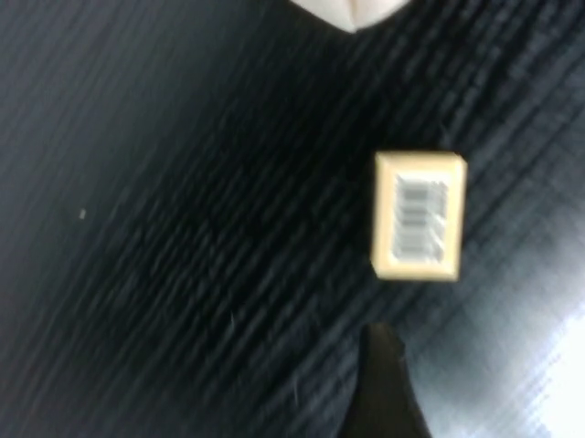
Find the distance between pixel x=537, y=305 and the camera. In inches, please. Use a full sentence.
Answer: Measured from the camera, pixel x=537, y=305 is 6.4 inches away.
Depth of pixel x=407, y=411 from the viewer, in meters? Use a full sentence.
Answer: The distance from the camera to pixel x=407, y=411 is 0.079 meters.
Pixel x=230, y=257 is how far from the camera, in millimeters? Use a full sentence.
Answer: Seen from the camera, pixel x=230, y=257 lies at a depth of 169 millimeters.
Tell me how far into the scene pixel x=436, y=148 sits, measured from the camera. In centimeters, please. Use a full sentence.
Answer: Pixel x=436, y=148 has a depth from the camera of 15.6 centimeters.
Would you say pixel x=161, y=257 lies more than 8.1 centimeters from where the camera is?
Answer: yes
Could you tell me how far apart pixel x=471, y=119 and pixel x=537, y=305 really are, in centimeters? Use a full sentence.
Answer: The Euclidean distance from pixel x=471, y=119 to pixel x=537, y=305 measures 5.9 centimeters.
